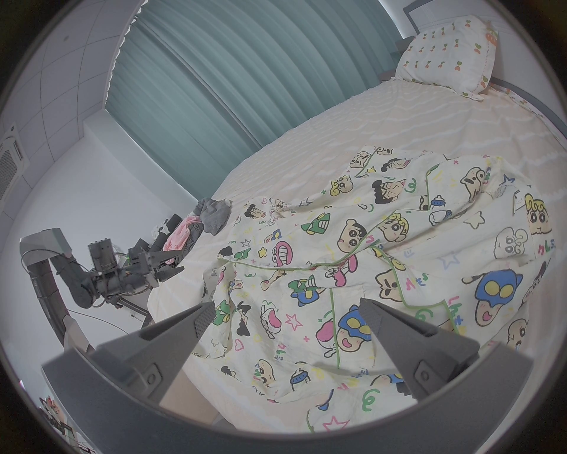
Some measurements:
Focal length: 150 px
In this image, the depth of the surface at (408, 235) is roughly 141 mm.
In camera coordinates, the surface at (371, 321) has a depth of 75 mm.
Looking through the camera, the surface at (176, 170) is about 2014 mm away.
For the surface at (224, 119) versus the surface at (146, 203), the deeper object is the surface at (146, 203).
The camera depth at the surface at (311, 354) is 134 mm.
The z-distance from the camera to the surface at (388, 222) is 161 mm.
